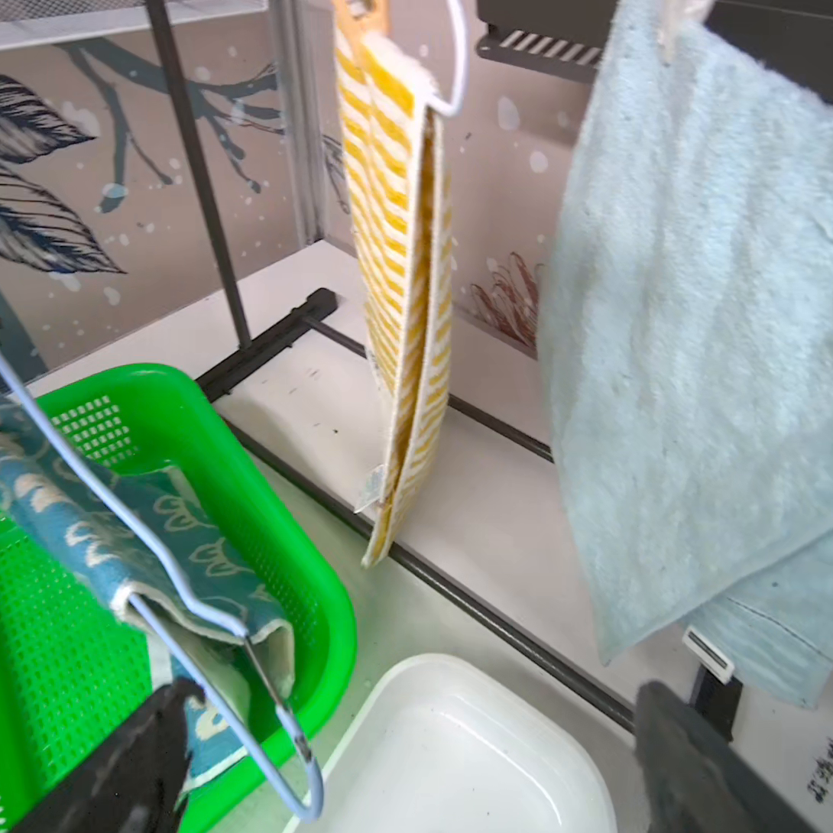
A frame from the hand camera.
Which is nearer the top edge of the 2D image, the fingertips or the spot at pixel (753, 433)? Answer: the spot at pixel (753, 433)
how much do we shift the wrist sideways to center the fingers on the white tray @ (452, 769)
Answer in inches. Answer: right: 1.1
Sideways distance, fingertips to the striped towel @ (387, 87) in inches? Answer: left: 0.5
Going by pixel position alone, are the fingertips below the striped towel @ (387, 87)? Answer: yes
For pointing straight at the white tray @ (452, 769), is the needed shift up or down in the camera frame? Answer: down
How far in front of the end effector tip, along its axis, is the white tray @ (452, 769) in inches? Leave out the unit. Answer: 6.3
